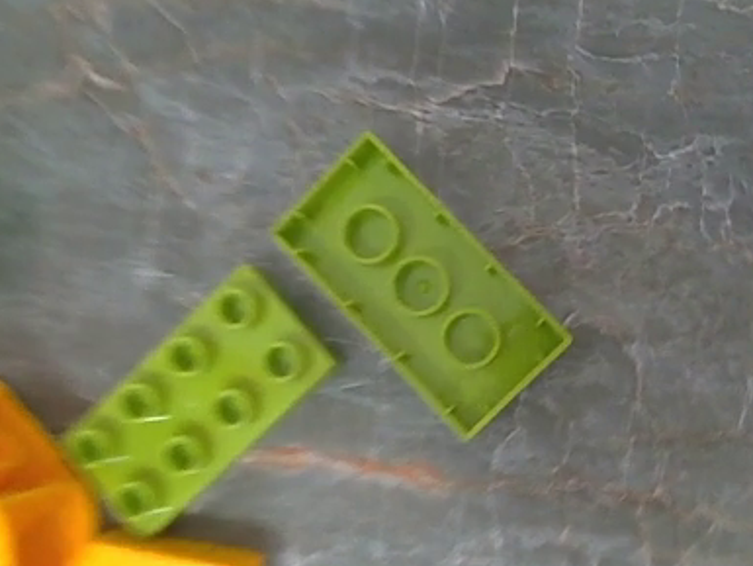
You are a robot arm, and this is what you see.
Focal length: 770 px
From the image, the width of the lime green brick at pixel x=241, y=361 is estimated at 1.3 in.
Physically, the lime green brick at pixel x=241, y=361 is about 2.5 in in length.
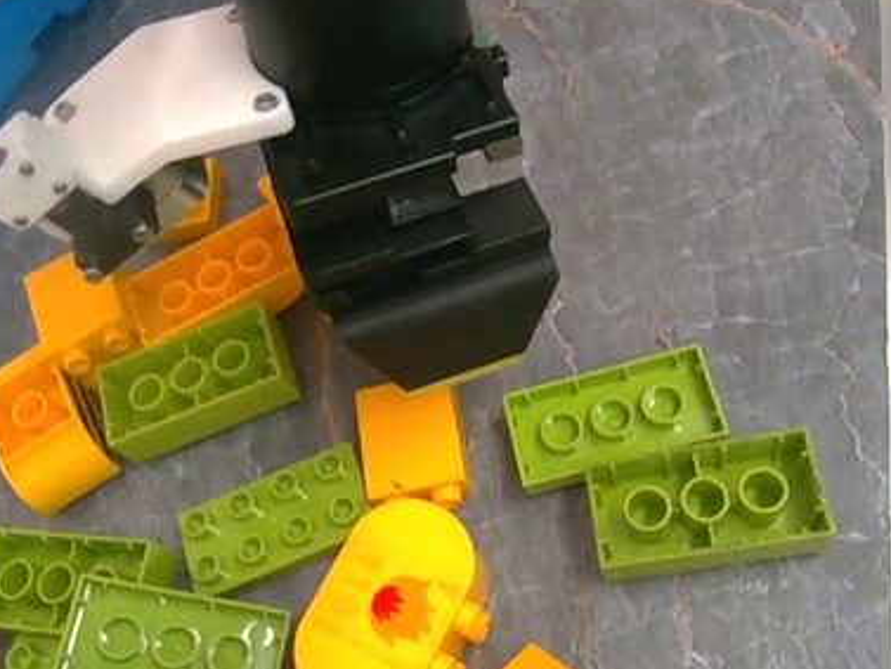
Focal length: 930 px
From the image, the width of the bigger green brick at pixel x=211, y=379 is estimated at 1.4 in.
Physically, the bigger green brick at pixel x=211, y=379 is about 2.6 in in length.
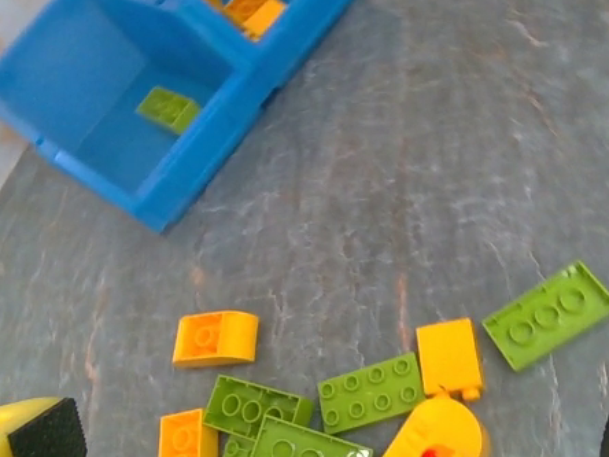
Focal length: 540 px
From the image, the width of the long green brick at pixel x=569, y=302 is estimated at 1.3 in.
Physically, the long green brick at pixel x=569, y=302 is about 2.5 in in length.
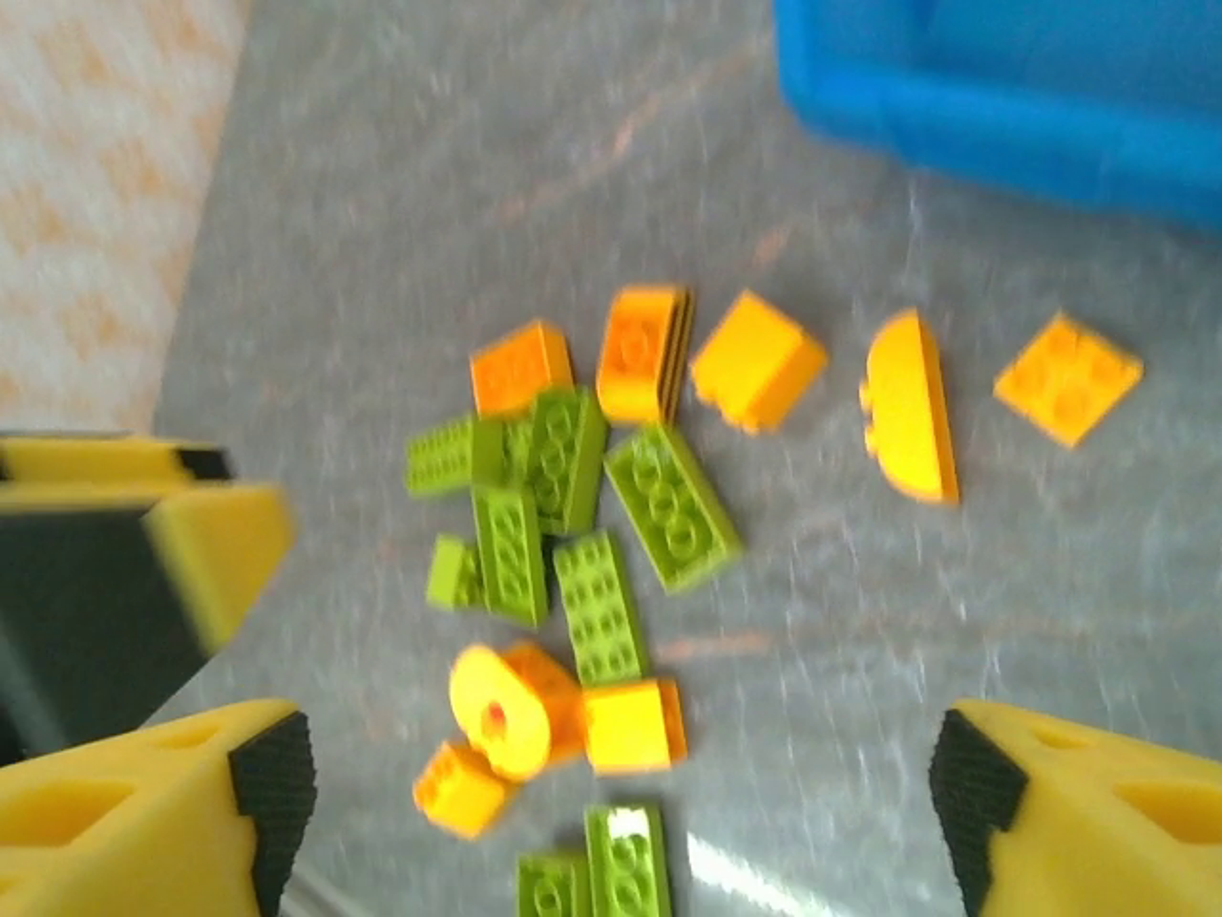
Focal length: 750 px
Physically, the orange block at pixel x=527, y=363 is about 2.1 in in length.
